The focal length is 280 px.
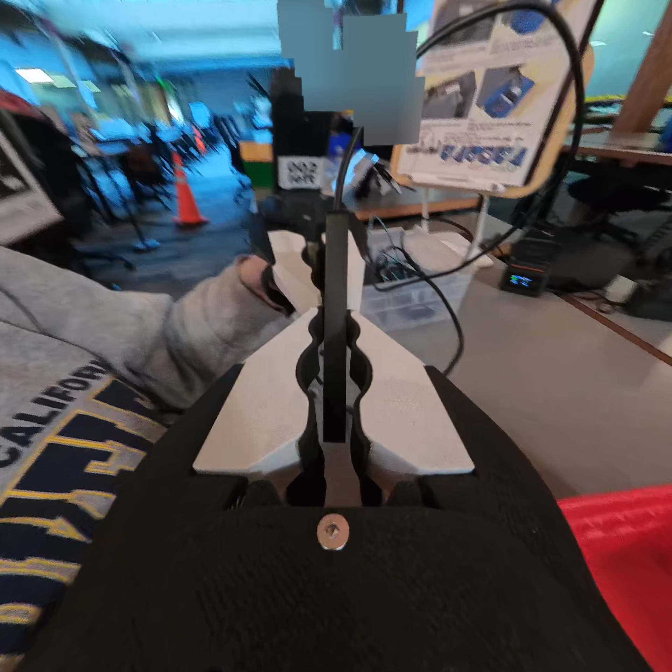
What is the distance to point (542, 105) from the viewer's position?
19.68 inches

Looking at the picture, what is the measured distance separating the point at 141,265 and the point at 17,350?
282.0 cm

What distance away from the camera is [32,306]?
0.899ft

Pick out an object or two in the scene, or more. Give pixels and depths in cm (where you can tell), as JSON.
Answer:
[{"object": "looping black cable", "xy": [459, 327]}, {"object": "hub", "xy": [334, 327], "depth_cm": 12.7}]

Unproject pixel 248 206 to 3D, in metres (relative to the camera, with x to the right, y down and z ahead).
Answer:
(-1.211, -1.798, 3.909)

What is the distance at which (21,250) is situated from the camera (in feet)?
2.51

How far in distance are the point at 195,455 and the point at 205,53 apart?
7128mm

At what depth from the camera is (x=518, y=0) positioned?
423 millimetres

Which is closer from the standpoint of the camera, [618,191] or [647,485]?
[647,485]

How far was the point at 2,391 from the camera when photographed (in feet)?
0.73

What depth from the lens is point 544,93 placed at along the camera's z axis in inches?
19.46

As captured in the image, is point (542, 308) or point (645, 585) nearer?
point (645, 585)

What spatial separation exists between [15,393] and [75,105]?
7035 millimetres

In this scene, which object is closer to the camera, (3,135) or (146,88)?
(3,135)

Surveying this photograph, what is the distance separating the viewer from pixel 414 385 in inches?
3.43

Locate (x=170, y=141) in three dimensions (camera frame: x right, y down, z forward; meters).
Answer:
(-2.811, -3.312, 4.802)

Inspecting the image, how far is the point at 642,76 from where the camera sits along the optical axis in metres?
1.94

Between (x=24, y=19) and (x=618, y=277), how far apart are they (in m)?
7.73
